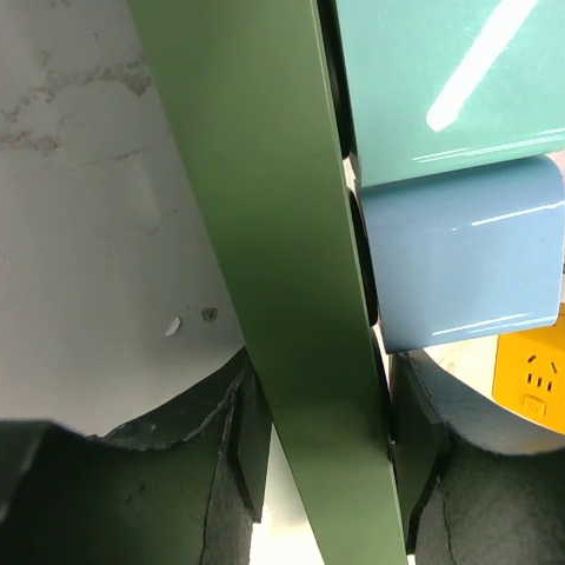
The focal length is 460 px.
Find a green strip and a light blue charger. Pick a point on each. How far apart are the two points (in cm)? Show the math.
Green strip: pixel (238, 65), depth ~ 7.4 cm
Light blue charger: pixel (467, 241), depth ~ 9.7 cm
Gap across the image ~ 5.1 cm
Depth gap = 9.7 - 7.4 = 2.3 cm
Straight-line distance = sqrt(gap across the image**2 + depth gap**2) = sqrt(5.1**2 + 2.3**2) = 5.6 cm
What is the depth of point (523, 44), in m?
0.08
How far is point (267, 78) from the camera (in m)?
0.07
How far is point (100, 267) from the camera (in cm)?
11.0
